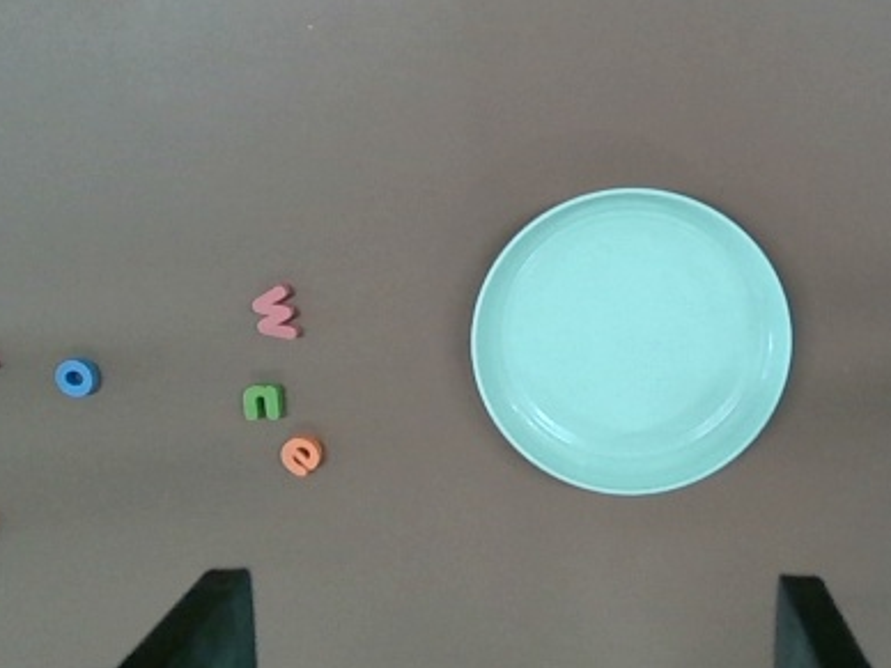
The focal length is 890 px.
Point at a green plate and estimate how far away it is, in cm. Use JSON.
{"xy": [632, 343], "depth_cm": 57.2}
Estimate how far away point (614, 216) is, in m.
0.552
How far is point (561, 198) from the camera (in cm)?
55.7
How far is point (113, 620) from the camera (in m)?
0.625
